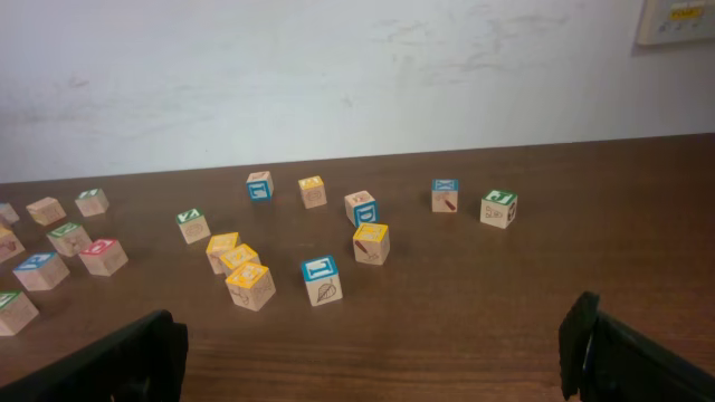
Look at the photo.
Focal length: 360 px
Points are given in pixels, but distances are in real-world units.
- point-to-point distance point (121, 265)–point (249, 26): 386 millimeters
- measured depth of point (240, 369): 288 millimeters
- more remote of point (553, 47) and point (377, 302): point (553, 47)
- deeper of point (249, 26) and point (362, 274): point (249, 26)
